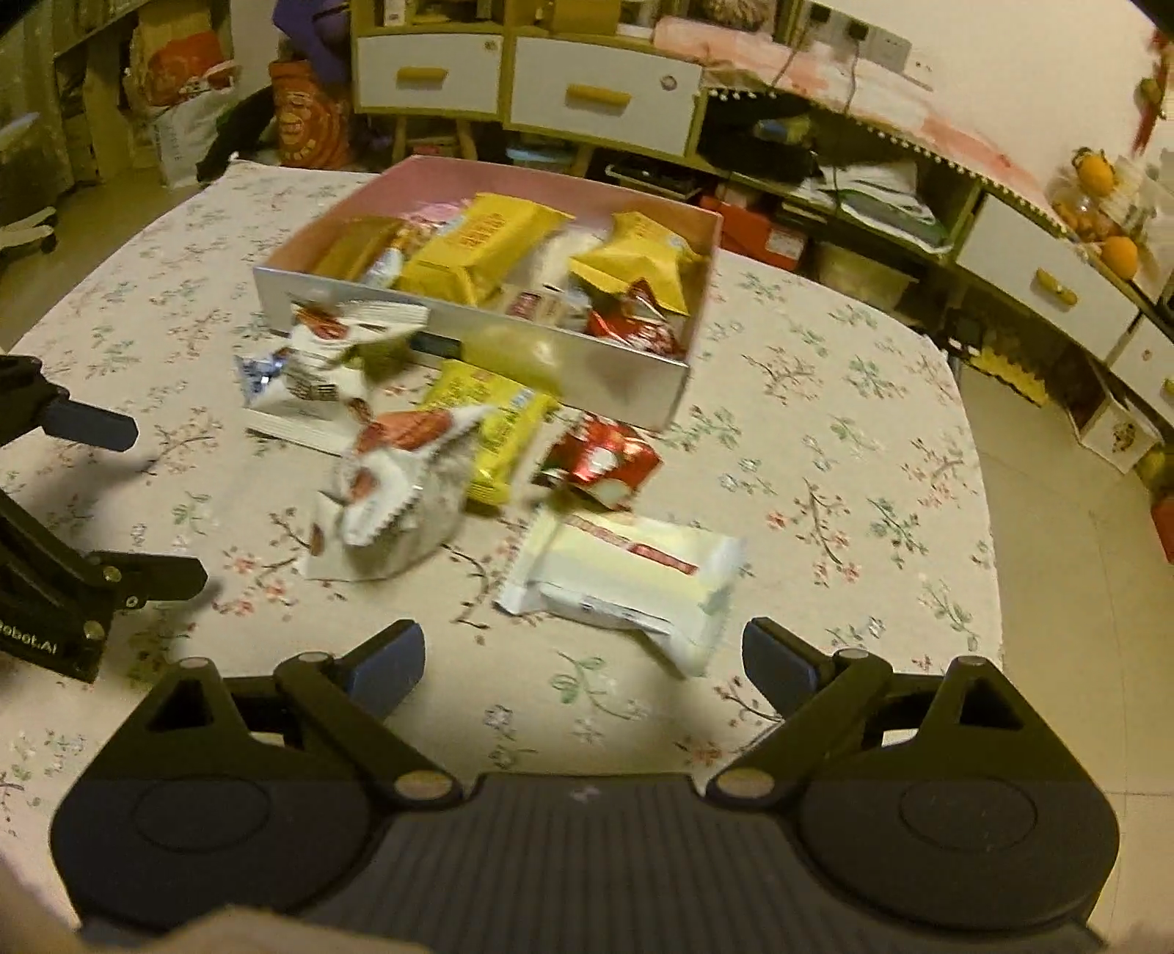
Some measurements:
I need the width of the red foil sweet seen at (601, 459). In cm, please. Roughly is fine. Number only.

4

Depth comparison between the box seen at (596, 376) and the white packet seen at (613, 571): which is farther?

box

